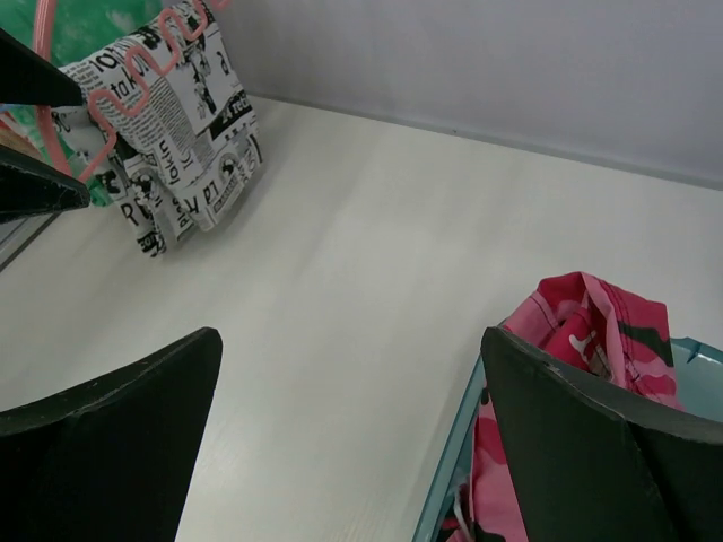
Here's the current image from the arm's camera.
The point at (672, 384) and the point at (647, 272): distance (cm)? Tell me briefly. The distance from the point at (672, 384) to the point at (647, 272) is 26.1cm.
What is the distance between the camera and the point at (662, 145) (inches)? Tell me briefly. The camera is separated from the point at (662, 145) by 23.8in.
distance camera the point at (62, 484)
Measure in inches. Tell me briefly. The camera sees the point at (62, 484) at a depth of 2.7in.
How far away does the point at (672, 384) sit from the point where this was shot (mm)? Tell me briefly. The camera is separated from the point at (672, 384) by 312mm.
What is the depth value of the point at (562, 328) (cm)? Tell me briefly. The range from the camera to the point at (562, 328) is 33.4cm.
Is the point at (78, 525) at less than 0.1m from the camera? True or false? True.
